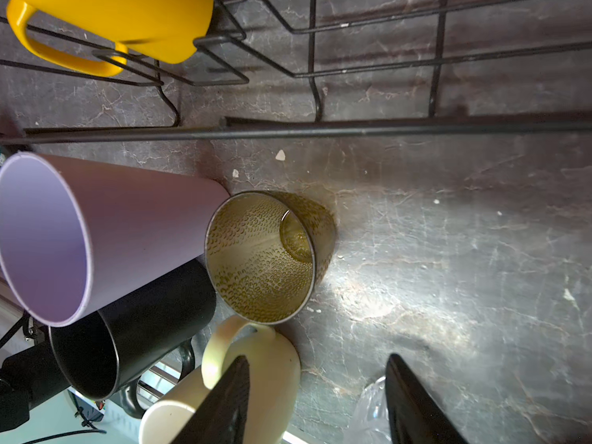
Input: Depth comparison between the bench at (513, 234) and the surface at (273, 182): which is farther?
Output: the surface at (273, 182)
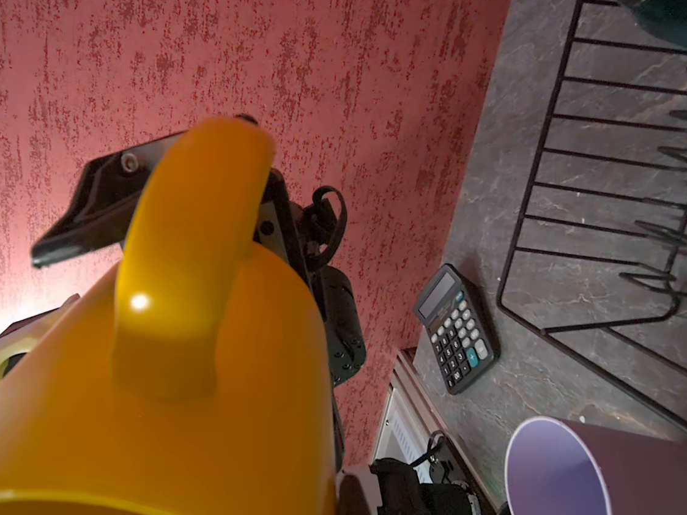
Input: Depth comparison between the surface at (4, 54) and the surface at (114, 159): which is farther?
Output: the surface at (4, 54)
